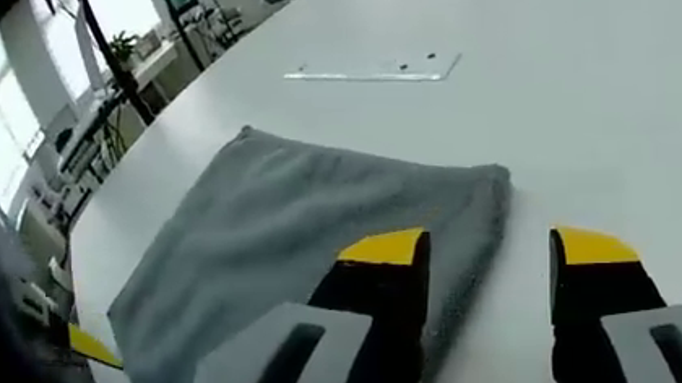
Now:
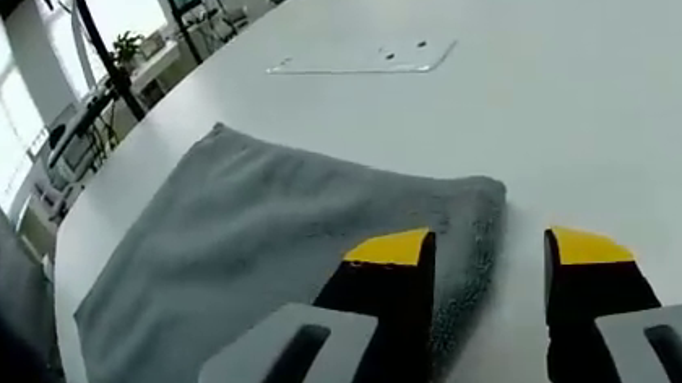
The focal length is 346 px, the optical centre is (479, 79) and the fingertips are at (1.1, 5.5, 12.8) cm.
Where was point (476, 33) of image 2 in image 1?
[476, 39]
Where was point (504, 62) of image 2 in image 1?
[505, 72]
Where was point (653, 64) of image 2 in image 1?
[631, 74]
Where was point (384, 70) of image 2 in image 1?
[397, 78]
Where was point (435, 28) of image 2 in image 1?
[439, 36]
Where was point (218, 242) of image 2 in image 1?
[266, 233]
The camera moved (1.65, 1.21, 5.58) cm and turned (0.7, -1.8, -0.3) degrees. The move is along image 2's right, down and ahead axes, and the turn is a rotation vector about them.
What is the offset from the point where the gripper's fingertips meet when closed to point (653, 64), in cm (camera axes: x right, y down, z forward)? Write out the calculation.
In image 1: (631, 74)
Lens distortion: too large to triangulate
Depth ≈ 21.8 cm
Right of the camera ≈ 12.1 cm
Down from the camera ≈ -1.1 cm
From the fingertips = (right, down, depth) − fingertips = (12.1, -1.1, 21.8) − (1.1, 5.5, 12.8) = (11.0, -6.6, 9.0) cm
If I closed now, would that point be between the fingertips? no
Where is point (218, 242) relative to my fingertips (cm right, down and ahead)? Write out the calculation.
In image 1: (266, 233)
Lens distortion: too large to triangulate
Depth ≈ 17.7 cm
Right of the camera ≈ -19.1 cm
Down from the camera ≈ 11.9 cm
From the fingertips = (right, down, depth) − fingertips = (-19.1, 11.9, 17.7) − (1.1, 5.5, 12.8) = (-20.2, 6.4, 4.9) cm
If I closed now, would that point be between the fingertips? no
